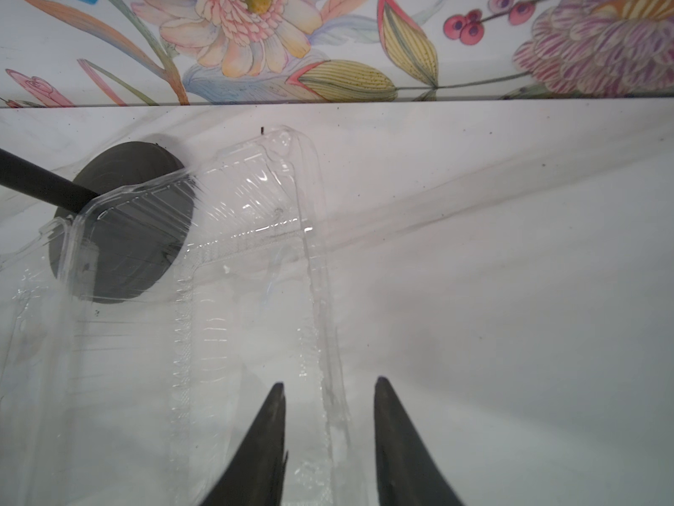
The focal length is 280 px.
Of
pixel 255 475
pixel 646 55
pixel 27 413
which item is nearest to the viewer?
pixel 255 475

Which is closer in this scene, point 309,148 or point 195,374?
point 195,374

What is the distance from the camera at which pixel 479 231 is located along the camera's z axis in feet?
0.50

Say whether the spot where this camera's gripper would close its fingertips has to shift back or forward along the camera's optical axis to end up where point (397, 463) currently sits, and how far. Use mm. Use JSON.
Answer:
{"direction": "back", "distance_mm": 29}

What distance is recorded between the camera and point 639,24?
0.13m

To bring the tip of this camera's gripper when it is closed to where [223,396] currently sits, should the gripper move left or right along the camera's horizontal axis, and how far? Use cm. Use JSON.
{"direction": "left", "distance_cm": 5.9}

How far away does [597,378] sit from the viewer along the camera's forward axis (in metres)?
0.12

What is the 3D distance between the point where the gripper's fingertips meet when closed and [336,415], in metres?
0.05

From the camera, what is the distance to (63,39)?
210mm

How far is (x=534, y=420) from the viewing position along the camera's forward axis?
0.12 m

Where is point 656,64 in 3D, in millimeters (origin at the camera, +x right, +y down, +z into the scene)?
(156, -86, 142)

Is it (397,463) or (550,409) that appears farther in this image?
(550,409)

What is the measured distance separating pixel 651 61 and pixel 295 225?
0.643ft

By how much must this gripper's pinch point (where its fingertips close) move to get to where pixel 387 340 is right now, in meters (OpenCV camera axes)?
(0.029, -0.006, 0.049)

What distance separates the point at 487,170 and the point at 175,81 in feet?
0.80

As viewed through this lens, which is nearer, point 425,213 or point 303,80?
point 425,213

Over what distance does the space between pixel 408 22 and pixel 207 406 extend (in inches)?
8.76

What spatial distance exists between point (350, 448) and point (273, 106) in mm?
210

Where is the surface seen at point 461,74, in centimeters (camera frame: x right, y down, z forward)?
(7.4, -9.9, 16.8)

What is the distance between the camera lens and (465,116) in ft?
0.57

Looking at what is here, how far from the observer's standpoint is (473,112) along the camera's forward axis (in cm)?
17.3

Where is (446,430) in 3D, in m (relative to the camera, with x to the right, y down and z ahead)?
(0.048, 0.073, 0.130)

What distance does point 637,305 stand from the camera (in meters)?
0.13

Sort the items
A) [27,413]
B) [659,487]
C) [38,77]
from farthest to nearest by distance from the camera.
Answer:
[38,77]
[27,413]
[659,487]

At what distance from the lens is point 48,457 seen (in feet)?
0.55

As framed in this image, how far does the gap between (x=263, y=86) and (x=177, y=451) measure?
0.749 ft

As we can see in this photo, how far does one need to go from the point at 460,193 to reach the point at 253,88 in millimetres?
170
